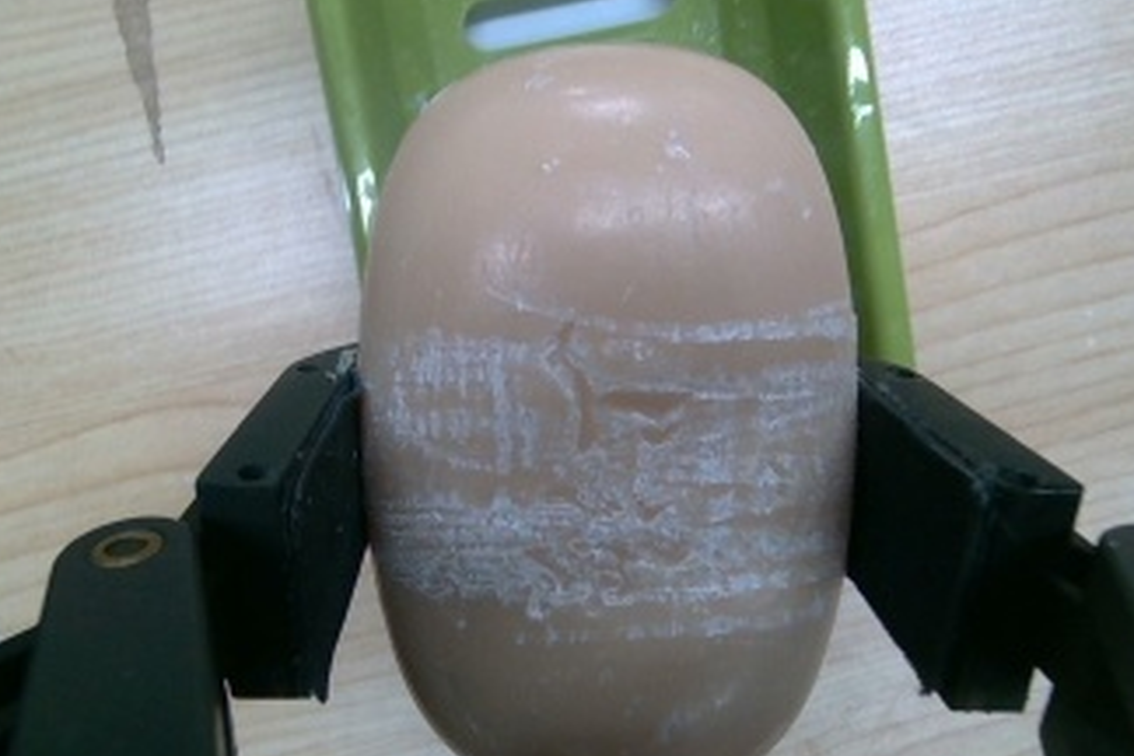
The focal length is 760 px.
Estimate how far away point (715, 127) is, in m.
0.074
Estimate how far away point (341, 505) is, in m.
0.081
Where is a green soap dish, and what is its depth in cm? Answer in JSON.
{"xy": [400, 22], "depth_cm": 15.1}
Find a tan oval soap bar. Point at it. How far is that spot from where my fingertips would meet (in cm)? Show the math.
Where the fingertips would meet: at (586, 406), depth ≈ 11.2 cm
Tan oval soap bar: at (607, 355), depth ≈ 7.1 cm
Ahead = object depth - fingertip depth = 7.1 - 11.2 = -4.1 cm
Right of the fingertips ≈ -0.2 cm
Down from the fingertips ≈ -0.5 cm
Total distance = sqrt(ahead^2 + right^2 + down^2) = sqrt((-4.1)^2 + (-0.2)^2 + (-0.5)^2) = 4.1 cm
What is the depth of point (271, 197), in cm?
16.8
